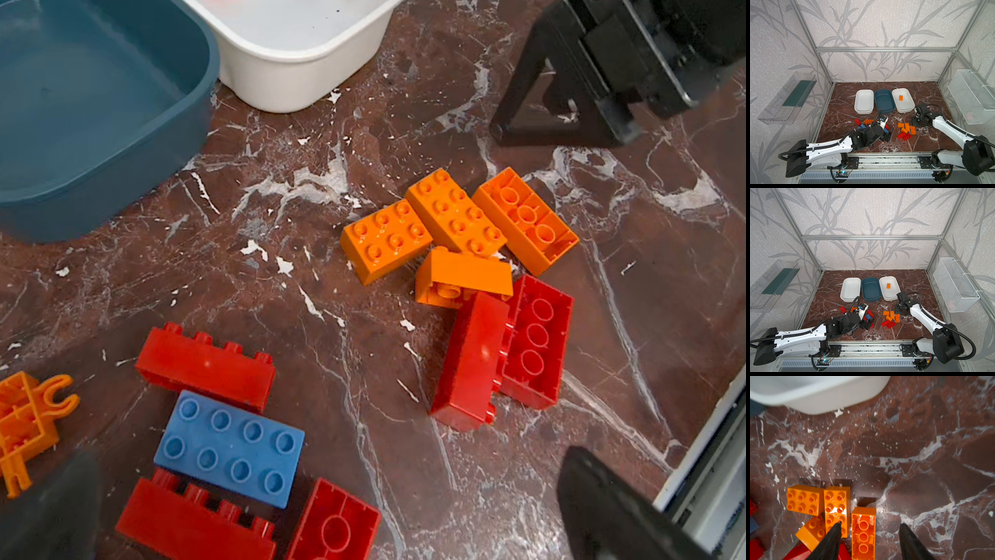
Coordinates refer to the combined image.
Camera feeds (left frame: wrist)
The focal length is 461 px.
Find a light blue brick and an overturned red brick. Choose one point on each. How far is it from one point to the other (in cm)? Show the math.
Light blue brick: at (230, 454), depth ~ 21.4 cm
Overturned red brick: at (320, 551), depth ~ 20.1 cm
Offset across the image ~ 5.4 cm
Depth offset = 21.4 - 20.1 = 1.3 cm
Straight-line distance = sqrt(offset across the image**2 + depth offset**2) = sqrt(5.4**2 + 1.3**2) = 5.6 cm
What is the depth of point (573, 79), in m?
0.210
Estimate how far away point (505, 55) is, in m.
0.413
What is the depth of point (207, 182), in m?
0.307
